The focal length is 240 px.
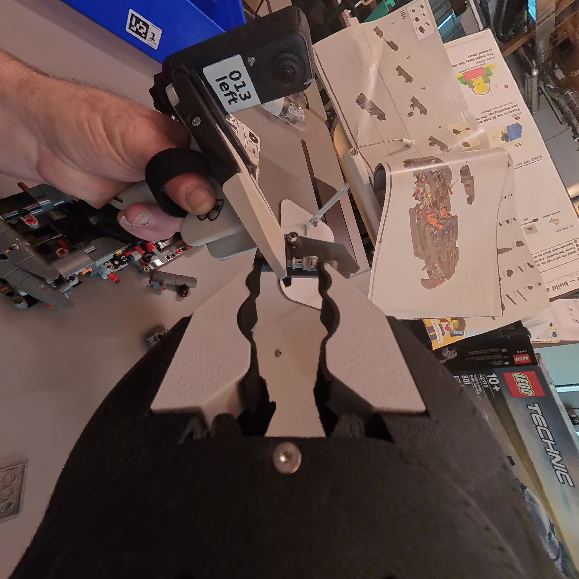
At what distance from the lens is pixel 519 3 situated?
4.454 m

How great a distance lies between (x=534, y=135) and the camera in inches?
14.93

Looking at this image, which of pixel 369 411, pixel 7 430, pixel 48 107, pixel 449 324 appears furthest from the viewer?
pixel 449 324

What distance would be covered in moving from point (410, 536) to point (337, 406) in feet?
0.111

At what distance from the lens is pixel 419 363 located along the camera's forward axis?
0.245 feet

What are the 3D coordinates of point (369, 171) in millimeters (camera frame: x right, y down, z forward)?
(117, -174, 357)

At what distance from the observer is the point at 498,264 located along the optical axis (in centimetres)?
35.9

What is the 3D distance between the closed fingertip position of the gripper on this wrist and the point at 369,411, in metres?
0.103

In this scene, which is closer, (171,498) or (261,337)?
(171,498)

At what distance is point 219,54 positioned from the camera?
16.8cm

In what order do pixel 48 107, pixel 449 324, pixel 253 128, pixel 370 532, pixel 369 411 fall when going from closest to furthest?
pixel 370 532 < pixel 369 411 < pixel 48 107 < pixel 449 324 < pixel 253 128

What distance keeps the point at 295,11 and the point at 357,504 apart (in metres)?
0.246

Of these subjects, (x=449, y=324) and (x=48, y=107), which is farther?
(x=449, y=324)

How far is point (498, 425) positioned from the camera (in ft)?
1.348

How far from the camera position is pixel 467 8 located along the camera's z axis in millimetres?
1531

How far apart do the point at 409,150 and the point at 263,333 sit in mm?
352

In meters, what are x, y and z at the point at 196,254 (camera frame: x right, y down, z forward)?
(-0.126, -0.048, 0.331)

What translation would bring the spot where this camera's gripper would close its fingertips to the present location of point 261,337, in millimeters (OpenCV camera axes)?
(-42, 86, 207)

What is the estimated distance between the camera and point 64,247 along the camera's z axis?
0.737 feet

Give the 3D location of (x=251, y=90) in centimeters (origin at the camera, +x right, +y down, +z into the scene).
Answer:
(-3.0, -15.7, 19.1)

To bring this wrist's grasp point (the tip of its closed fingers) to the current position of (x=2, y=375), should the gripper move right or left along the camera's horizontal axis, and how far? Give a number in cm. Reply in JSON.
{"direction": "left", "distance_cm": 22.0}

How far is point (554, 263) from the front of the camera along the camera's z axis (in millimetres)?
363

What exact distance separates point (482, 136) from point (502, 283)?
0.224 metres

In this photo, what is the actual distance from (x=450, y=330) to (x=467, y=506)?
14.50 inches

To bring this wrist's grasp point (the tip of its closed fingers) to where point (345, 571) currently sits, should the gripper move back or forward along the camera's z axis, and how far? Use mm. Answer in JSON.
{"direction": "back", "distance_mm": 116}

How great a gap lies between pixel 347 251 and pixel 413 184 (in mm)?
224

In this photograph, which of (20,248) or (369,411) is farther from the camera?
(20,248)
